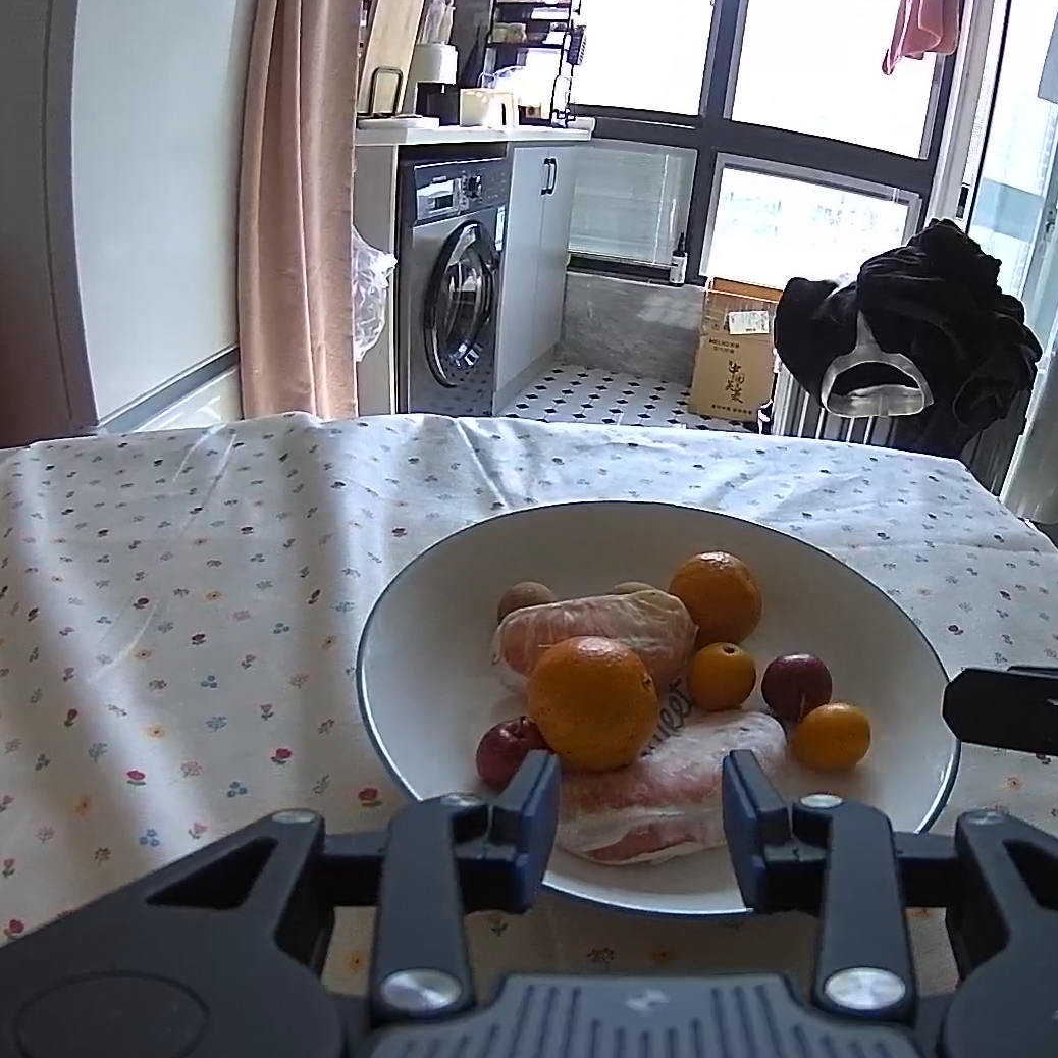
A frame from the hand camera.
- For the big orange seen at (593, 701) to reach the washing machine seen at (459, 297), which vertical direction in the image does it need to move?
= up
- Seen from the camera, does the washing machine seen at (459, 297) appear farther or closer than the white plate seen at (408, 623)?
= farther
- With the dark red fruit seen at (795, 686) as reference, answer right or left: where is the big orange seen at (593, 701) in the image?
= left
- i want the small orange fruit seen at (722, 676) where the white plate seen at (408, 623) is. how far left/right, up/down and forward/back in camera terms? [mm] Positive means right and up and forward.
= (-112, 19, -12)
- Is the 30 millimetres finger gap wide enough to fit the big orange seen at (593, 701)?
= no
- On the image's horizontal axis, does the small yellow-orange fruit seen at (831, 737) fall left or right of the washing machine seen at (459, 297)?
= right
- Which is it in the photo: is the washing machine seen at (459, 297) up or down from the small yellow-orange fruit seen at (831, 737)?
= up
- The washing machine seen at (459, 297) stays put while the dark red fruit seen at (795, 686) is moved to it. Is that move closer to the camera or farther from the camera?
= farther
